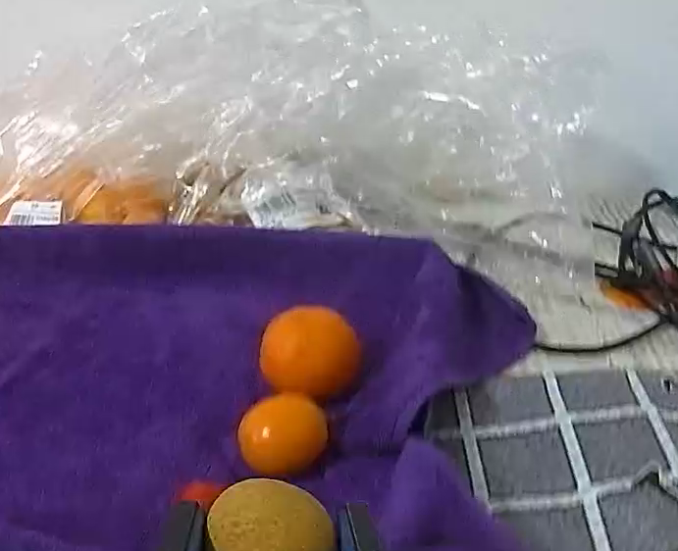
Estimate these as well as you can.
### How far back from the lens is the point at (555,520)?
approximately 7.9 inches

### Range to the point at (654,84)?
approximately 16.4 inches

### Between the point at (547,169) and the point at (517,299), what's the distance?
approximately 5.0 inches

### Tell me whether the point at (547,169) is closer to the camera than the point at (476,508). (Y/N)
N

### How far off is the point at (654,84) from the point at (491,441)?
approximately 13.5 inches

### What is the depth value of the point at (41,272)?
approximately 13.4 inches

